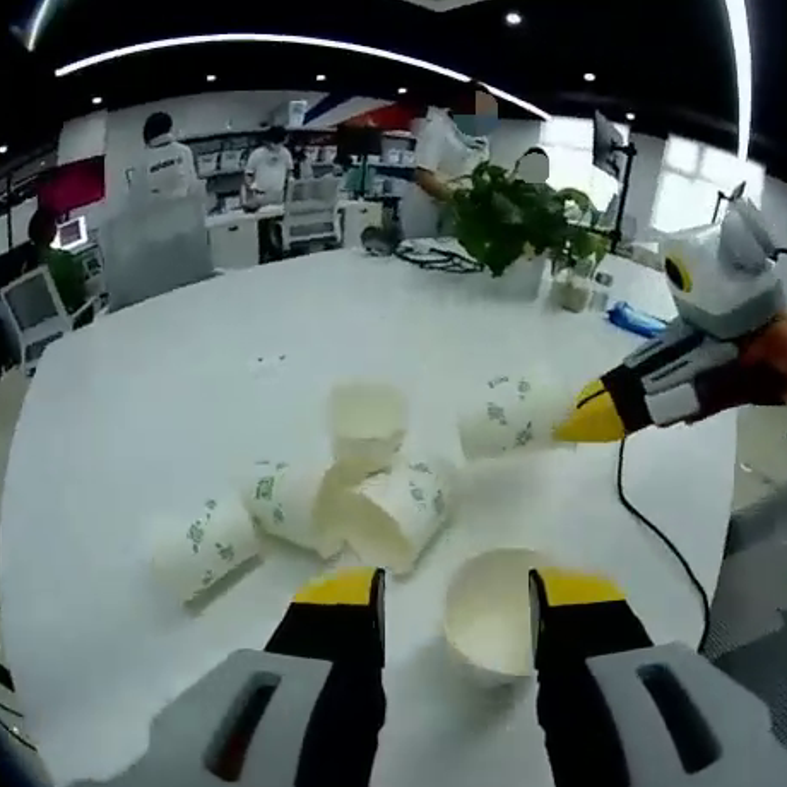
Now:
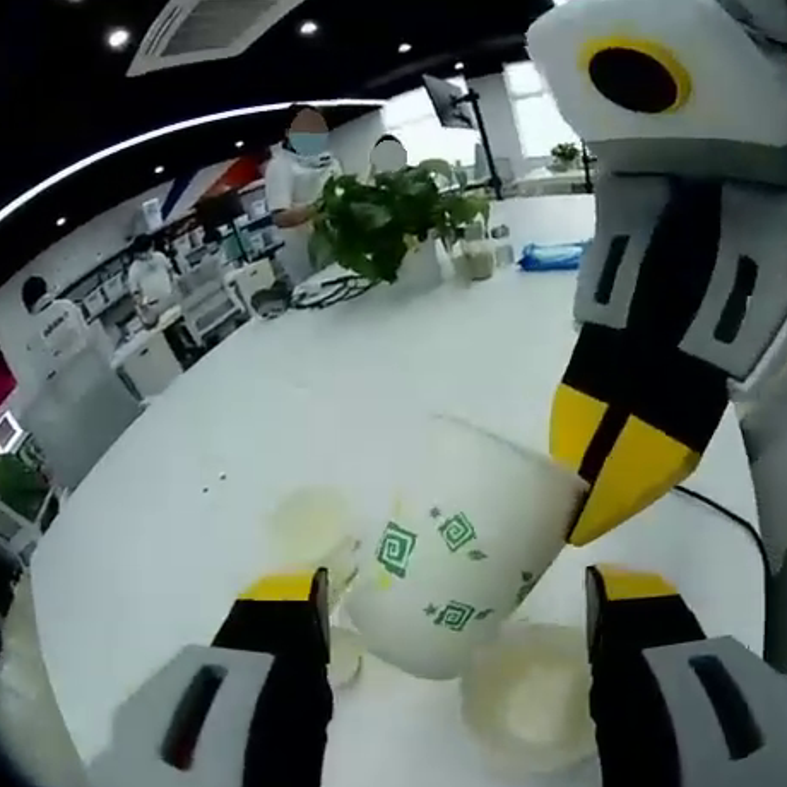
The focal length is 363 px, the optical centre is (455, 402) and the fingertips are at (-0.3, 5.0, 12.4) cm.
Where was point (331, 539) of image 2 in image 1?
[380, 429]
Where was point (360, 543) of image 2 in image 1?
[400, 448]
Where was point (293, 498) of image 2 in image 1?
[347, 389]
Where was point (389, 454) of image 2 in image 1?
[439, 403]
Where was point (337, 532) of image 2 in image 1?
[388, 426]
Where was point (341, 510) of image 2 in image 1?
[395, 411]
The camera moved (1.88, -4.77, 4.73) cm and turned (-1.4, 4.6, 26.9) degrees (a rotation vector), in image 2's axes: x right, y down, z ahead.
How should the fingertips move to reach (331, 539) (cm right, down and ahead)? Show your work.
In image 1: (380, 429)
Lens distortion: too large to triangulate
Depth by eye ≈ 21.0 cm
Right of the camera ≈ -7.9 cm
Down from the camera ≈ 8.8 cm
Offset = (right, down, depth) − fingertips = (-7.9, 8.8, 21.0) − (-0.3, 5.0, 12.4) = (-7.6, 3.8, 8.6) cm
Would closing now pinch that exact spot? no
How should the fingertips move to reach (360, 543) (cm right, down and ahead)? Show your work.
In image 1: (400, 448)
Lens distortion: too large to triangulate
Depth by eye ≈ 23.7 cm
Right of the camera ≈ -6.7 cm
Down from the camera ≈ 10.0 cm
Offset = (right, down, depth) − fingertips = (-6.7, 10.0, 23.7) − (-0.3, 5.0, 12.4) = (-6.4, 5.0, 11.3) cm
Would closing now pinch that exact spot? no
